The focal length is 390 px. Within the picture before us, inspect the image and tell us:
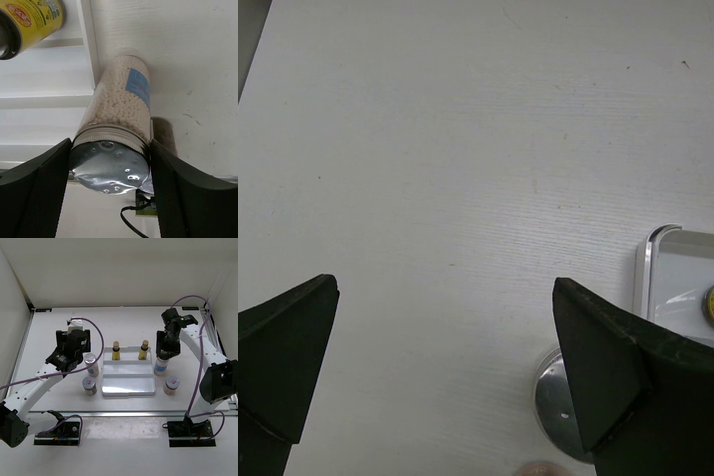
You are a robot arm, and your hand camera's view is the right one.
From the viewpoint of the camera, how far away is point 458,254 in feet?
1.24

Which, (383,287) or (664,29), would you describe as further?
(664,29)

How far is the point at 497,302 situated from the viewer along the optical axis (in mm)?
362

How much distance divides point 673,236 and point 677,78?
0.581ft

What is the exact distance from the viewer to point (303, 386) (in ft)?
0.39

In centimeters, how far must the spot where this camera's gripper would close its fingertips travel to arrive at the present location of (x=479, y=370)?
22.4

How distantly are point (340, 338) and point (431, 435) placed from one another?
0.412 feet

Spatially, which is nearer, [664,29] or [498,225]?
[498,225]

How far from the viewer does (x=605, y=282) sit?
354mm

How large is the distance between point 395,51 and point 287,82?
0.14 meters

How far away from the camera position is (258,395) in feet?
0.30

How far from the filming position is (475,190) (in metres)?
0.39

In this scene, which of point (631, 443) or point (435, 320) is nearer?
point (631, 443)

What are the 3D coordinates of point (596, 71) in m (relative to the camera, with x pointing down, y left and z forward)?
(-0.173, -0.125, 0.410)

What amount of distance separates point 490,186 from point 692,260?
193mm

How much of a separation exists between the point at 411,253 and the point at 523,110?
0.19 metres

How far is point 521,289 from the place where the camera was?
36.2 centimetres

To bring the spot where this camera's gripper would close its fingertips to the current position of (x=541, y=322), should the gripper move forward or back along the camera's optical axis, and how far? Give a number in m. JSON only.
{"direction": "forward", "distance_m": 0.203}

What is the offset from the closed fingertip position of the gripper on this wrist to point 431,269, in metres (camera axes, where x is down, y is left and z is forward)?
(0.012, 0.030, 0.230)

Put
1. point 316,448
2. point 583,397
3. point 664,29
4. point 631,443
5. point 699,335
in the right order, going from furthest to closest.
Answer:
1. point 664,29
2. point 316,448
3. point 699,335
4. point 583,397
5. point 631,443

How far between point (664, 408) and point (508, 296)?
0.962ft

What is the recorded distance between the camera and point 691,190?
365 millimetres

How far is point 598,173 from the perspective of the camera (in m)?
0.38

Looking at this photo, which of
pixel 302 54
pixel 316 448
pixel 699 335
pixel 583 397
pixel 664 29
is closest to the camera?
pixel 583 397

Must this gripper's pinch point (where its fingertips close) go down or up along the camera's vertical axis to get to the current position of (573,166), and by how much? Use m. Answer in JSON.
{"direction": "up", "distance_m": 0.088}

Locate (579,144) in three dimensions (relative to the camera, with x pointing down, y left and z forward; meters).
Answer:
(-0.093, -0.102, 0.392)

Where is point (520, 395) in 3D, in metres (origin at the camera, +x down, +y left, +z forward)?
(0.137, -0.038, 0.338)
